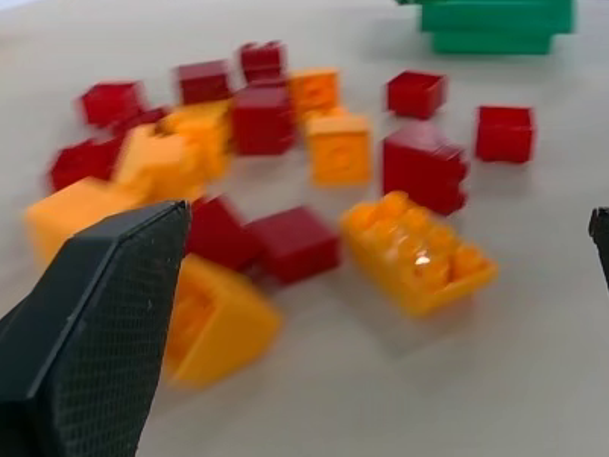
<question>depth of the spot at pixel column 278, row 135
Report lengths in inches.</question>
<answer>roughly 13.7 in</answer>
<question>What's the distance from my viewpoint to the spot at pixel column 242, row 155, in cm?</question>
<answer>roughly 35.5 cm</answer>
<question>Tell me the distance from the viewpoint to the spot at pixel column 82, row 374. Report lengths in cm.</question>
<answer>roughly 6.7 cm</answer>
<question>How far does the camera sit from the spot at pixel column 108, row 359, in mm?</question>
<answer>roughly 73 mm</answer>
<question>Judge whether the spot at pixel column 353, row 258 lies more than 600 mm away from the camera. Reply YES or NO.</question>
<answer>NO</answer>
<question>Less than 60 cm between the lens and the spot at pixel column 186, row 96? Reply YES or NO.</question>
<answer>YES</answer>
